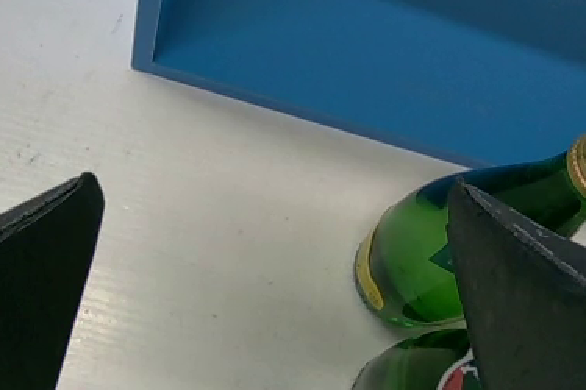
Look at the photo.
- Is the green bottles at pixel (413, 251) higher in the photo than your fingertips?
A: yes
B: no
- B
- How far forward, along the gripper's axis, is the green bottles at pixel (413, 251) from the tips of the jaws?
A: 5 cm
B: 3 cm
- A
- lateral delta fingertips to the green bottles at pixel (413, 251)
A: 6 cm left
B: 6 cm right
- B
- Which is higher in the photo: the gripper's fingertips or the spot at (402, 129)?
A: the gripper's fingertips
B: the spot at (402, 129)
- B
